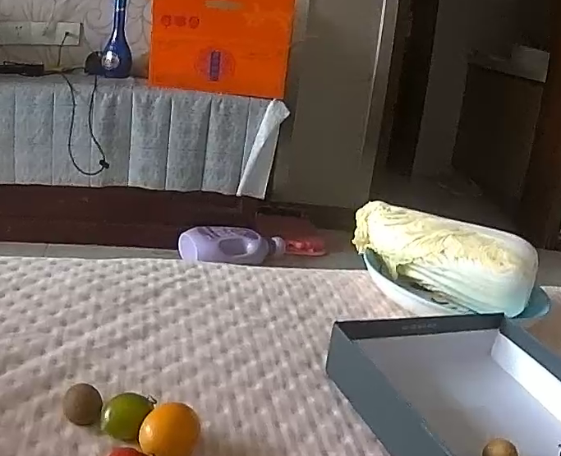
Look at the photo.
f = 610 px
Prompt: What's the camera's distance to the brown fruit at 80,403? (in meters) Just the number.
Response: 0.341

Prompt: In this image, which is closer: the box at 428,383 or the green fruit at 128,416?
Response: green fruit

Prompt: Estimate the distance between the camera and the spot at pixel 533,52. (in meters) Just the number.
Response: 2.996

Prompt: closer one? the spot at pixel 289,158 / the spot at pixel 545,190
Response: spot at pixel 289,158

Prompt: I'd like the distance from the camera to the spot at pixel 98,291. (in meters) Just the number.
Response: 0.521

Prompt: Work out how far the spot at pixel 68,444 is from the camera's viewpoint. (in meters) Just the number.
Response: 0.325

